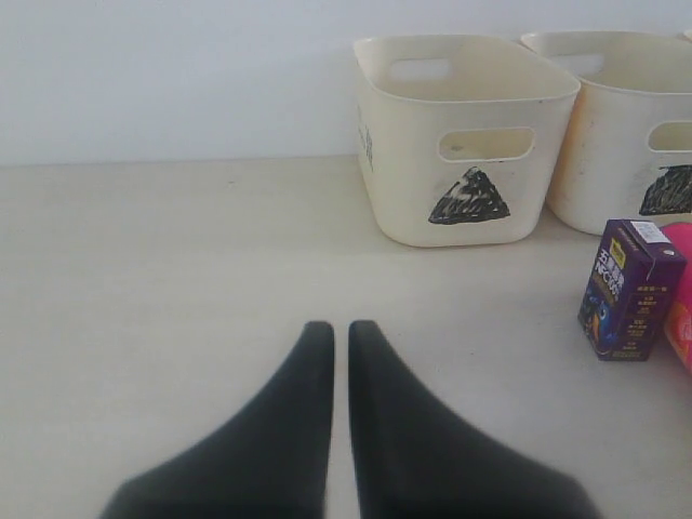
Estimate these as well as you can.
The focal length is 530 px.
Let me know the depth of the triangle bin near [399, 162]. Measure in centimetres.
45.4
Which has the larger depth value, the surface at [201, 141] or the purple carton near [634, 288]?
surface at [201, 141]
what is distance of the surface at [185, 34] to the camera
Measure in centimetres.
60.5
What's the range from the camera to the surface at [32, 322]? Measure in centimetres.
42.0
which is deeper the surface at [576, 475] or the surface at [120, 325]
surface at [120, 325]
